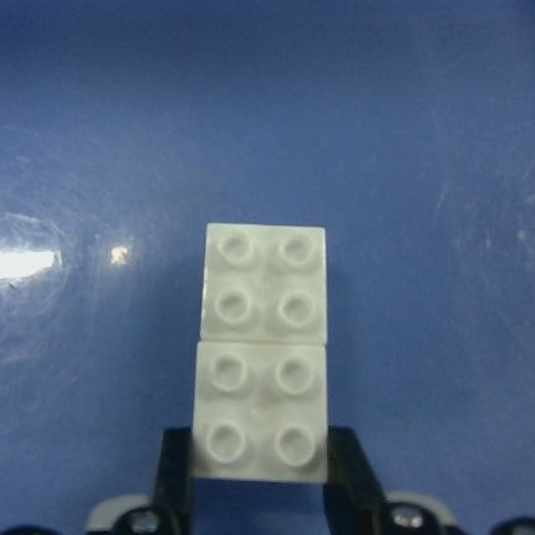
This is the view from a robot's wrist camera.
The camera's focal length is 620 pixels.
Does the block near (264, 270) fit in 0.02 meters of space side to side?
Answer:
No
